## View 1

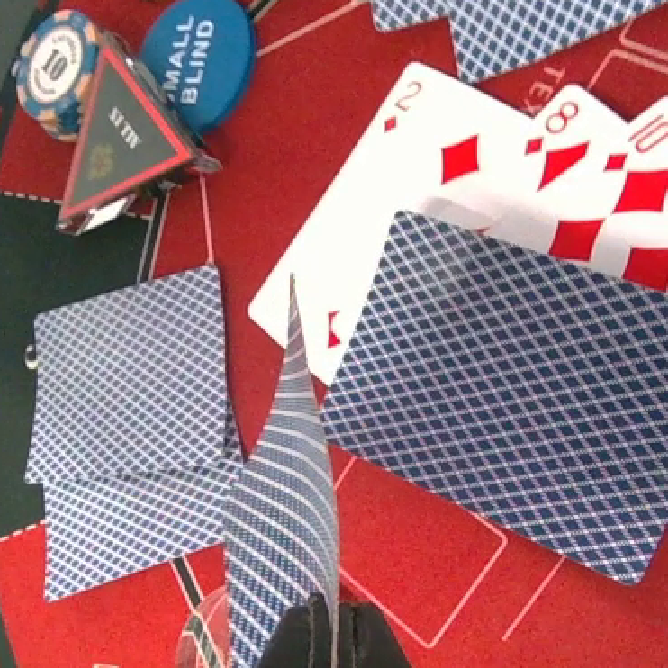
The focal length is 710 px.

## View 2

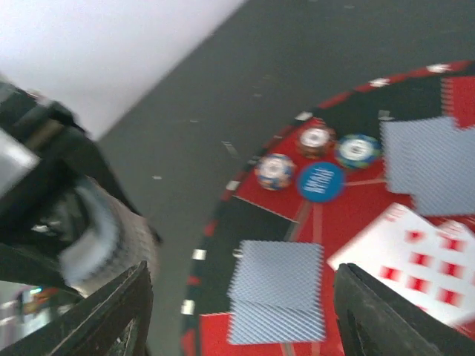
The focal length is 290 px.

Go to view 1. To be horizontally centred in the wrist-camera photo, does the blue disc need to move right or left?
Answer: Right.
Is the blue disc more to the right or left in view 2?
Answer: Right.
